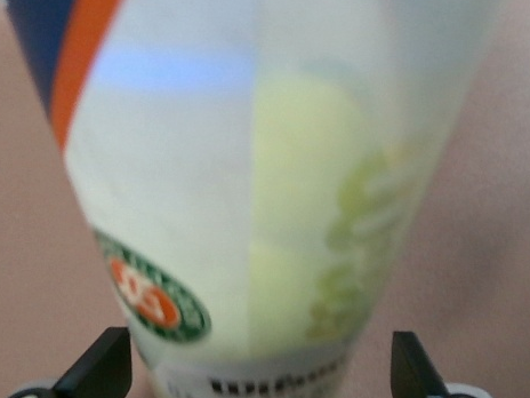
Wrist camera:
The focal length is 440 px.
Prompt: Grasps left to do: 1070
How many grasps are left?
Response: There are 1070 grasps left to do.

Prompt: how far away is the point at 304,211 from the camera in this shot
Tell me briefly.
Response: Roughly 77 mm.

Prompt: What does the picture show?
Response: A blurry close-up of a mostly white package with green, orange and blue printing, above a pinkish-brown surface with two dark gripper fingertips at the bottom.

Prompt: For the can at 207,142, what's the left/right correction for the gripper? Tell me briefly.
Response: 2 mm to the left, approximately.

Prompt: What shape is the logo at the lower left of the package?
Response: Oval

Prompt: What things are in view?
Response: A printed package, two dark gripper fingertips, a pinkish-brown surface

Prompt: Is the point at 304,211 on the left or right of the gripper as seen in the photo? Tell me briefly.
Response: From what I can see, right.

